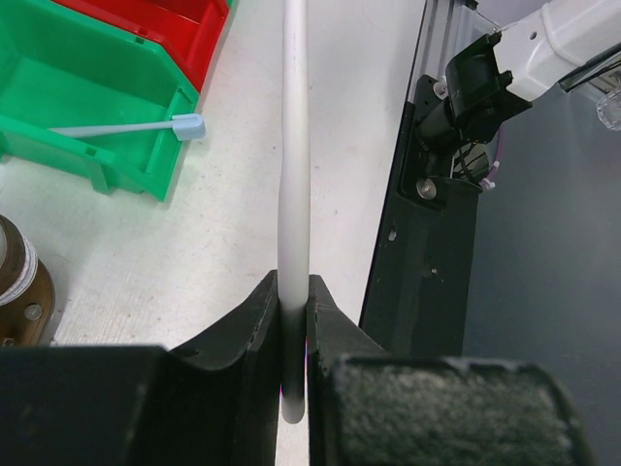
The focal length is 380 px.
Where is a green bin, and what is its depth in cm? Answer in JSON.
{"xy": [72, 70], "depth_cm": 36.4}
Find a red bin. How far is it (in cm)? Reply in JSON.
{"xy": [186, 26], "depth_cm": 42.9}
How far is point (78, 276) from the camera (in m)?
0.330
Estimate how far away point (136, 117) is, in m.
0.382
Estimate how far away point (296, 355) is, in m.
0.113
